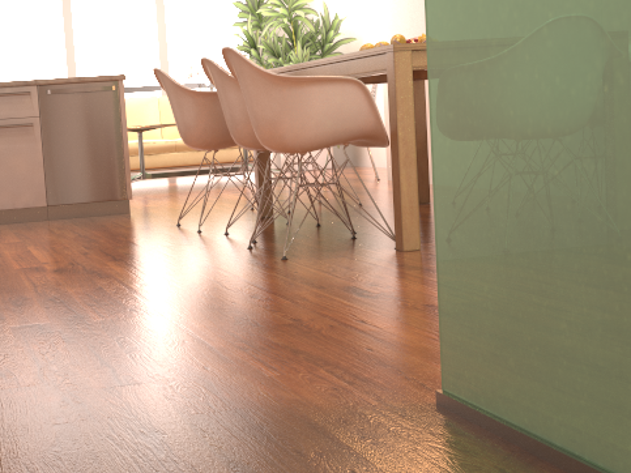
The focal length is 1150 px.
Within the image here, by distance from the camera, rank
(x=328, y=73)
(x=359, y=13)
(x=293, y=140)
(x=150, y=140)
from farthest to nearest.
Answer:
1. (x=359, y=13)
2. (x=150, y=140)
3. (x=328, y=73)
4. (x=293, y=140)

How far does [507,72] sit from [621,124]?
319 mm

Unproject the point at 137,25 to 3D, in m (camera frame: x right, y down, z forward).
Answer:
(-1.93, -2.29, 12.43)

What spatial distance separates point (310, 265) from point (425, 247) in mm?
594

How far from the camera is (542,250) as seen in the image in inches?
72.4

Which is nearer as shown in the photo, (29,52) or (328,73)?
(328,73)

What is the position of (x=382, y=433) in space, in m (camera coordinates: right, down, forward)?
(0.12, 0.35, 2.06)

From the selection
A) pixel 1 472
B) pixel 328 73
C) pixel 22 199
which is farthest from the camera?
pixel 22 199

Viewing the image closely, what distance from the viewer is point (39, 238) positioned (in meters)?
6.08

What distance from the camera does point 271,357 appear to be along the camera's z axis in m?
2.74

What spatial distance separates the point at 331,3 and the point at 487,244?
411 inches

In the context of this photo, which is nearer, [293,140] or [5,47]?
[293,140]

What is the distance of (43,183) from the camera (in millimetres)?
7229

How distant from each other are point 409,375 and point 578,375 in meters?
0.75

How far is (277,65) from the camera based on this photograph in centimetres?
1259

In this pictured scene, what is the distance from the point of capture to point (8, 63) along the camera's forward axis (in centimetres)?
1201

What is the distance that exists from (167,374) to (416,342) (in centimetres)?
62

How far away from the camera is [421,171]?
22.3 ft

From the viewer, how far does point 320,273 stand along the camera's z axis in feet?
13.6

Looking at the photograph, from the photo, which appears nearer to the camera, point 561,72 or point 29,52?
point 561,72

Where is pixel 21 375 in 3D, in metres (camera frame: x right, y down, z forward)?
(-0.69, 0.33, 2.66)

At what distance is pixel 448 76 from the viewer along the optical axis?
6.87 feet

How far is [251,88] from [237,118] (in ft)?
2.24
